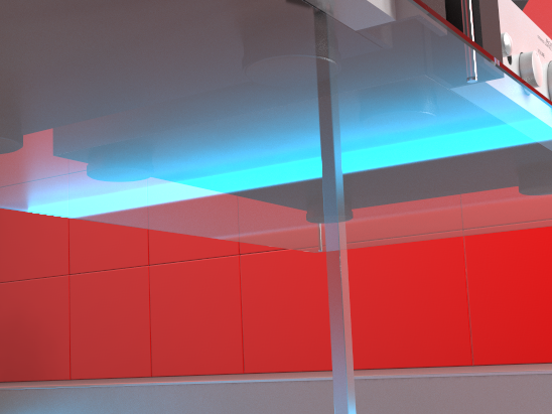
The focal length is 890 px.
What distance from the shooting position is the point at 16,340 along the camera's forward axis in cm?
447

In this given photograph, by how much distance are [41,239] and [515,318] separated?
7.92 feet

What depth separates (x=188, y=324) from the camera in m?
3.90

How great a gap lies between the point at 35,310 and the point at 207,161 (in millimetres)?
3927

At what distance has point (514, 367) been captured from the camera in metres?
2.79

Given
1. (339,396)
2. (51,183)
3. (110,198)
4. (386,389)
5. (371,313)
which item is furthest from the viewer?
(371,313)

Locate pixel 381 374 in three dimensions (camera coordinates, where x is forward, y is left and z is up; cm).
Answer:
(271, -32, -51)

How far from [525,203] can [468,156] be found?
29 cm

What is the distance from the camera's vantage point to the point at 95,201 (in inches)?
33.5

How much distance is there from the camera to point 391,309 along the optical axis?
133 inches

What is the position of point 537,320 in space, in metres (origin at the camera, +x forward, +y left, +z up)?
(3.08, -0.91, -0.40)

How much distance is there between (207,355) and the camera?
383 centimetres

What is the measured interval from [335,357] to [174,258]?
2658 millimetres

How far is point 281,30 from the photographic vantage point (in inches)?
16.6

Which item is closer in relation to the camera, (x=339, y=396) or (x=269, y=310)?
(x=339, y=396)

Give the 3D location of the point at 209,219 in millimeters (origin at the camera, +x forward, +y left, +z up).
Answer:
(985, 74, -13)

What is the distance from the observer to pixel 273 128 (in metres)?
0.60

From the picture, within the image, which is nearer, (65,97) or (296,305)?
(65,97)

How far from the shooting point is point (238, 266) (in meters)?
3.79

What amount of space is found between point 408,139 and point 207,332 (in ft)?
10.7

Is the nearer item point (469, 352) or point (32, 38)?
point (32, 38)

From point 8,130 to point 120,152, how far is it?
0.31 feet

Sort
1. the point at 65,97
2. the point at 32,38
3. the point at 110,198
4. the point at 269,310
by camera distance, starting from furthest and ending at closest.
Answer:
the point at 269,310 → the point at 110,198 → the point at 65,97 → the point at 32,38
